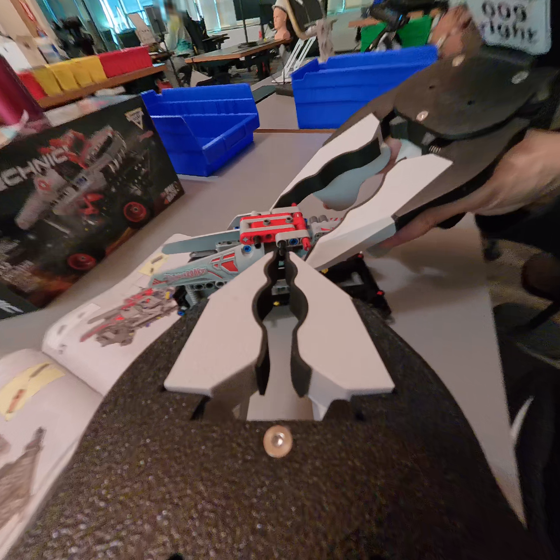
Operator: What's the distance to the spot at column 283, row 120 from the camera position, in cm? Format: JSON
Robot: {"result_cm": 62.8}
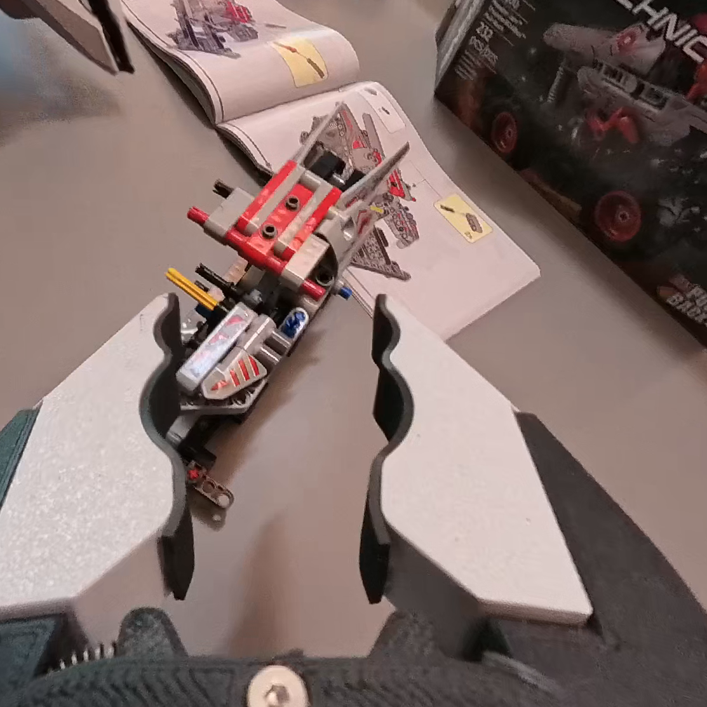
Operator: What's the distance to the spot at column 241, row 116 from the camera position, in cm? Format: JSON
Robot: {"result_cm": 32.5}
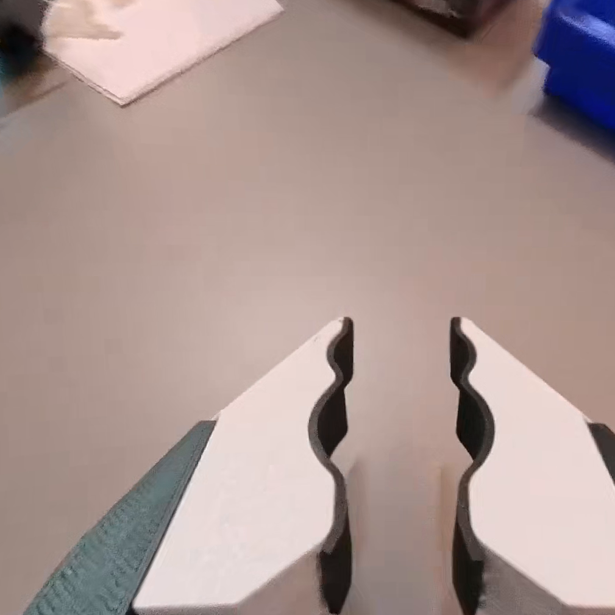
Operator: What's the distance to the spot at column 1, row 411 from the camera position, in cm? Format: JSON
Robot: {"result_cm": 21.3}
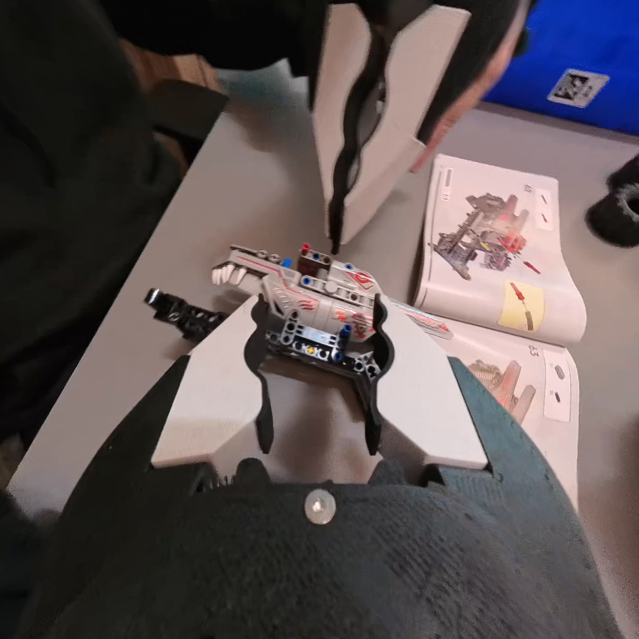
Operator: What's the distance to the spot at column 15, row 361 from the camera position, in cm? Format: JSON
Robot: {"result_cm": 21.1}
